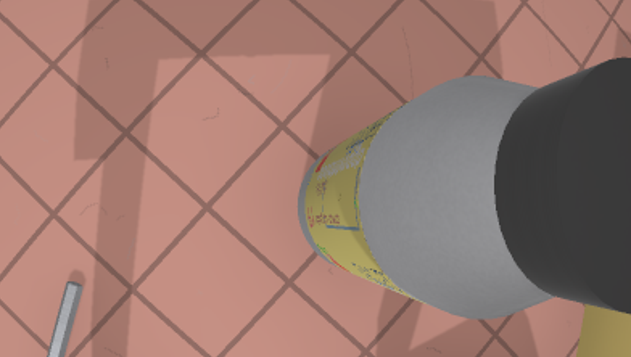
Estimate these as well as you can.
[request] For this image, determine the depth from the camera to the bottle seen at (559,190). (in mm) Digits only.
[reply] 49
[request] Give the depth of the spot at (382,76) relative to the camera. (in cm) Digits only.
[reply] 18.0
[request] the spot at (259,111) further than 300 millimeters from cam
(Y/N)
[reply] N.
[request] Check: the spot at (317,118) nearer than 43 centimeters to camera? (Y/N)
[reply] Y.
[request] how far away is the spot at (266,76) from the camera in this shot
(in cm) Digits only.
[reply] 17.1
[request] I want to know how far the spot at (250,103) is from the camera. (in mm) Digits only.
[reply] 170
